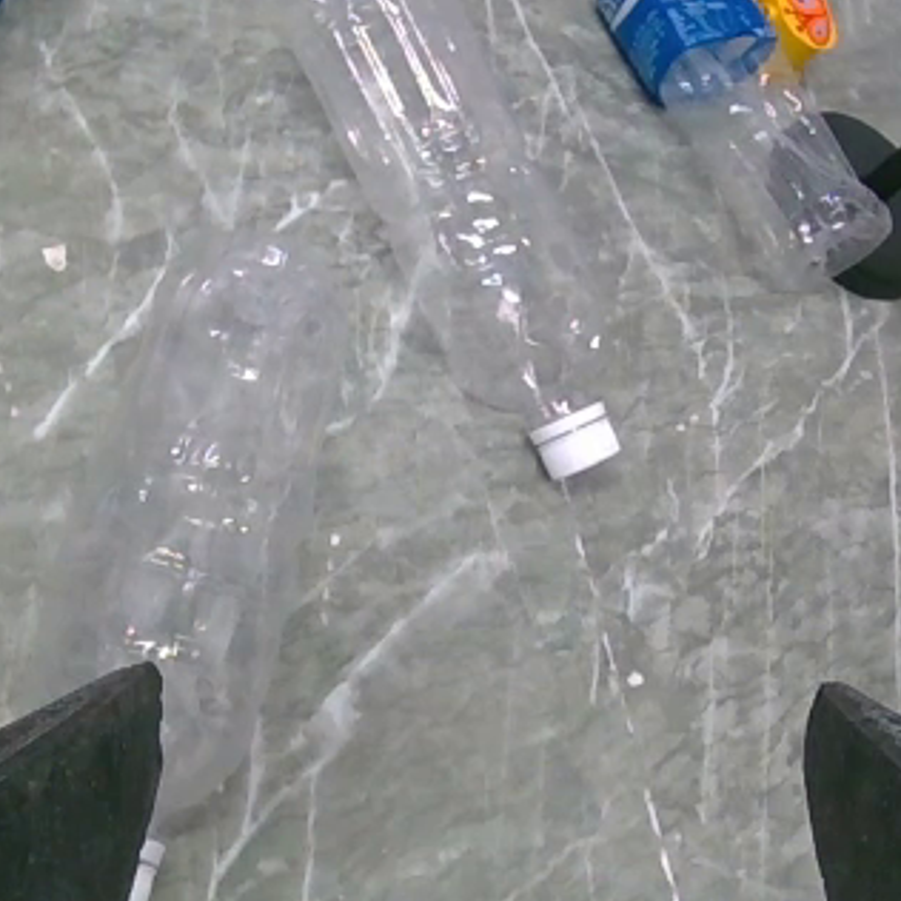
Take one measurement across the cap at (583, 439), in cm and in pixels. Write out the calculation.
Real size ≈ 2.9 cm
Edge pixels: (542, 458), (610, 428)
Apparent size = sqrt((610 - 542)^2 + (458 - 428)^2) = 74 px
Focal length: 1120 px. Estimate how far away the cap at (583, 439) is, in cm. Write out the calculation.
Depth = focal length * real size / apparent size = 1120 * 2.9 / 74 = 43.9 cm
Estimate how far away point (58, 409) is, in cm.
36.2
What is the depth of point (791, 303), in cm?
55.4
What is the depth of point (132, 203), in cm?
40.0
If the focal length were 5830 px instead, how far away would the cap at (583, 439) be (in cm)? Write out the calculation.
Depth = focal length * real size / apparent size = 5830 * 2.9 / 74 = 228.5 cm
